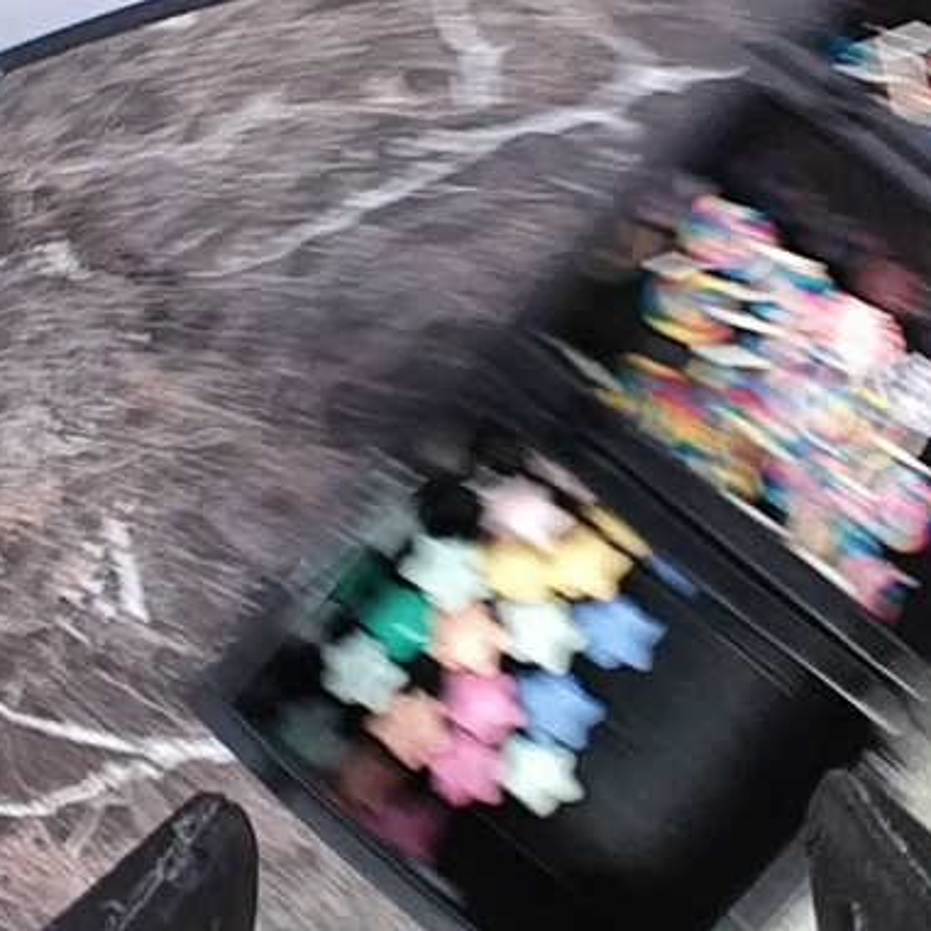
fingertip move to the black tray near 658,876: 4.5 cm right, 16.0 cm down, 9.7 cm forward
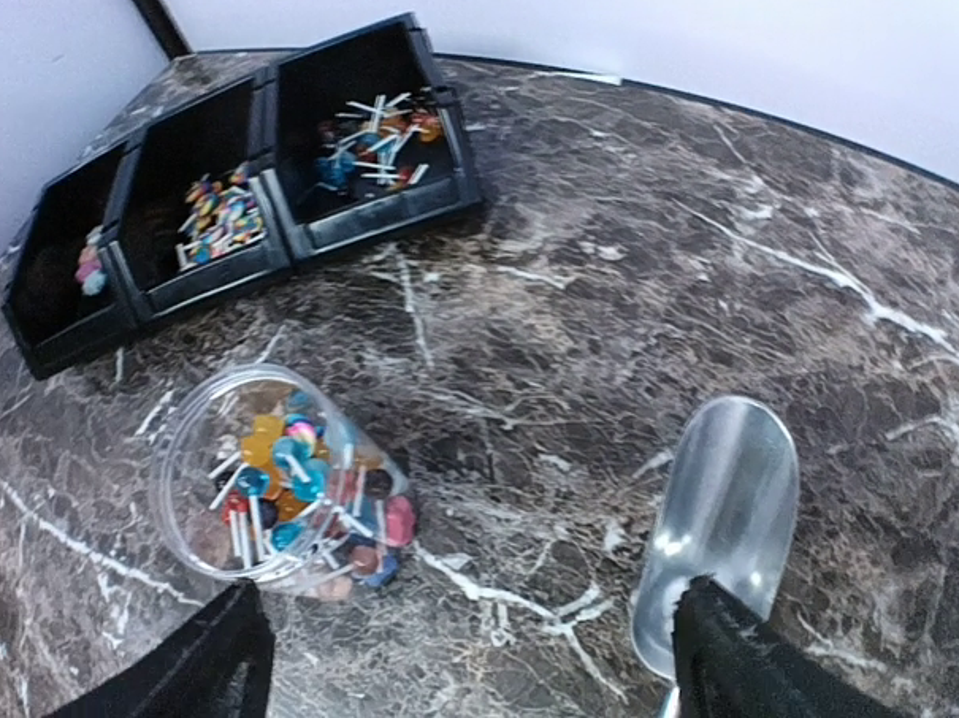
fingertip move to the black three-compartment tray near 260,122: 13.9 cm left, 7.7 cm up, 28.7 cm forward
